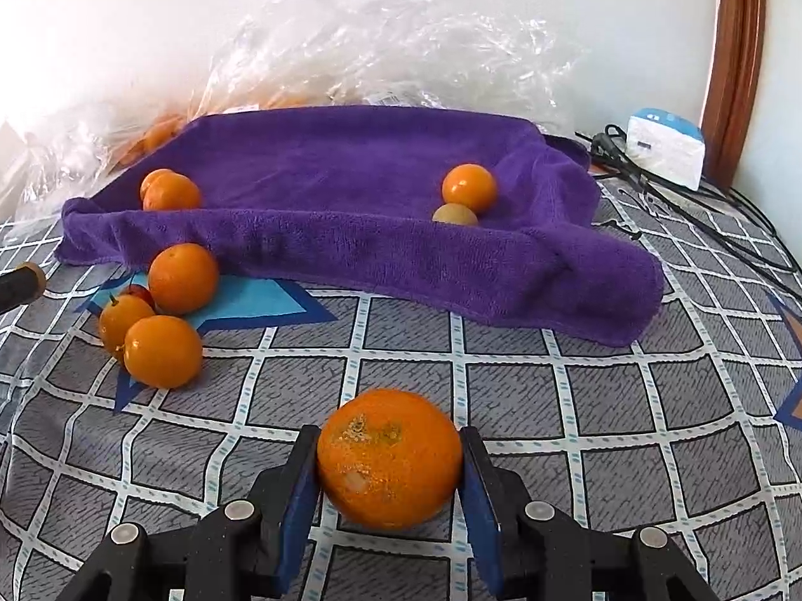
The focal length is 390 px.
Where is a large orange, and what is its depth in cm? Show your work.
Pixel: (390, 453)
Edges: (317, 458), (461, 458)
Apparent size = 461 - 317 = 144 px
Real size: about 3.8 cm
Distance = focal length * real size / apparent size = 390 * 3.8 / 144 = 10.3 cm
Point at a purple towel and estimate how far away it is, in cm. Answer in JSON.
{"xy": [319, 195], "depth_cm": 25.5}
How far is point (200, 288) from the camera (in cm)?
17.9
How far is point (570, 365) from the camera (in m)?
0.153
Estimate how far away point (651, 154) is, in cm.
30.5
